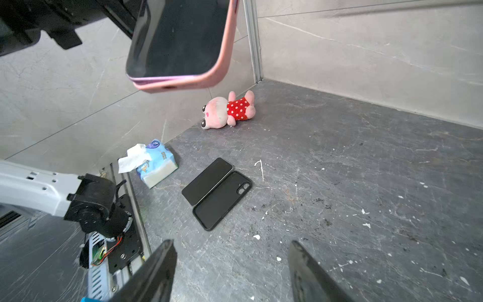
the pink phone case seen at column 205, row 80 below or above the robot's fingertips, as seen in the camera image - above
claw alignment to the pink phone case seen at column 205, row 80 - 0.017 metres left; 0.079 metres up
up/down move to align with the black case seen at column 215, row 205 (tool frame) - 0.201 metres down
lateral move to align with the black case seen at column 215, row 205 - 0.044 metres left
